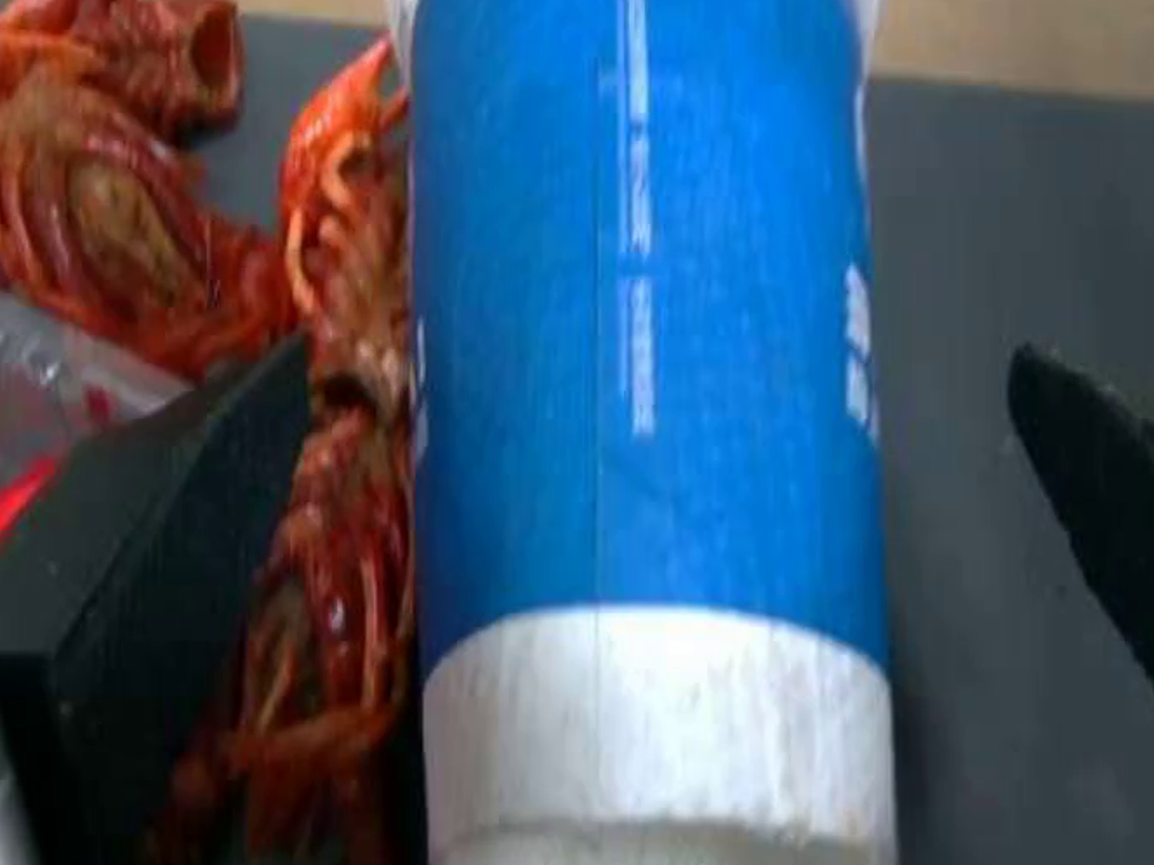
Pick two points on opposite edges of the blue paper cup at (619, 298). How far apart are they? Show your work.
Actual size ≈ 6.3 cm
Edge pixels: (413, 301), (871, 296)
Size in the image = sqrt((871 - 413)^2 + (301 - 296)^2) = 458 px
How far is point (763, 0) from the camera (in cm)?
11.4
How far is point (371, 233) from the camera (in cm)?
15.7
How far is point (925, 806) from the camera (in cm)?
13.0
